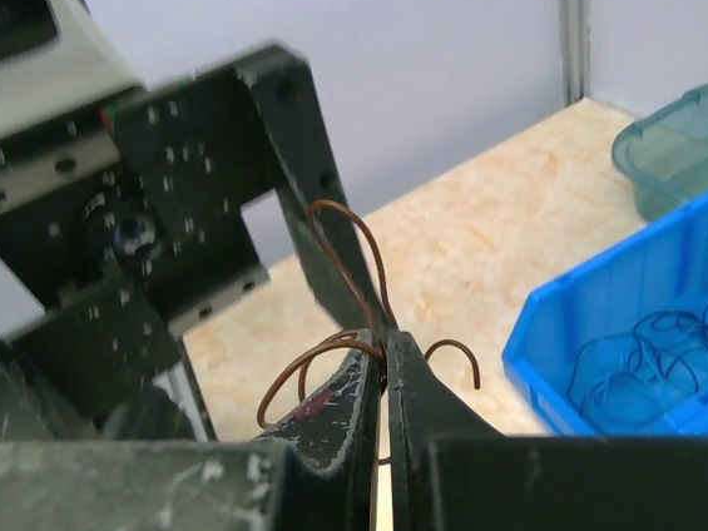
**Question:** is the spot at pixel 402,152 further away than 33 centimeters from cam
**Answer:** yep

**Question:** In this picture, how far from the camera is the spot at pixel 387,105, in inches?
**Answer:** around 29.9 inches

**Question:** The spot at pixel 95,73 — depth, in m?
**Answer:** around 0.161 meters

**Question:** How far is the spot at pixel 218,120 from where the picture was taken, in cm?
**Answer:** around 17.6 centimeters

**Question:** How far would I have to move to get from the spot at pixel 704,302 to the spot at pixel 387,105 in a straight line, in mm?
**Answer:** around 473 millimeters

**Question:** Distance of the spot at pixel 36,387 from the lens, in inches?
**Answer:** around 6.5 inches

